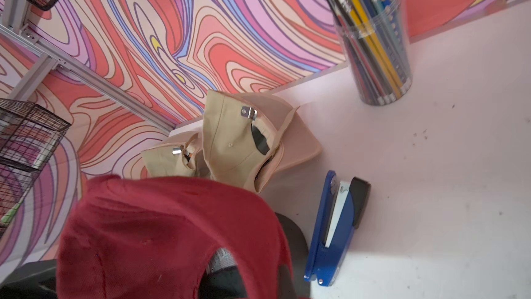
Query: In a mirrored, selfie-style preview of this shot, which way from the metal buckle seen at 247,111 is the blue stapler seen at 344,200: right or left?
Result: left
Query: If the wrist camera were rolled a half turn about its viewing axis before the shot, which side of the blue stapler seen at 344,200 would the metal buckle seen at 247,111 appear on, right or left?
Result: right
